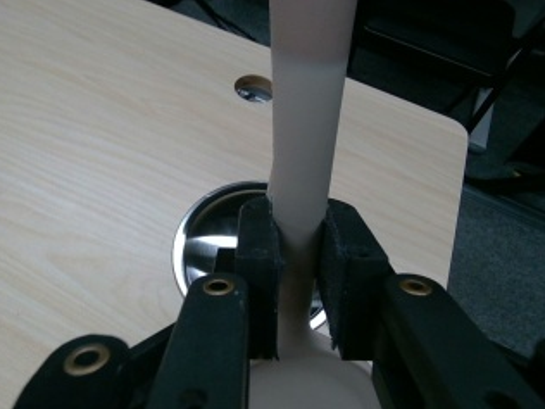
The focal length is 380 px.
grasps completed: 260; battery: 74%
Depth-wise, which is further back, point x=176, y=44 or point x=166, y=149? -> Point x=176, y=44
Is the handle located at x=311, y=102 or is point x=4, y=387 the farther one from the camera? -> Point x=4, y=387
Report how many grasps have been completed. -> 260 grasps have been completed.
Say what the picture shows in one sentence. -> The picture shows a black gripper grasping a pale, rod-like object above a wooden table with a shiny metal dish on it.
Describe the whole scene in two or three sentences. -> A black gripper is holding a pale, upright, rod-like object over a light wood-grain table. A shiny round metal dish sits on the table behind the gripper, and there is a round hole in the tabletop farther back. Beyond the table are a dark floor and dark furniture.
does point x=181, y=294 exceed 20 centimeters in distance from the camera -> Yes
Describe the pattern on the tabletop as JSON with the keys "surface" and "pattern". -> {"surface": "tabletop", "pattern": "light wood grain"}
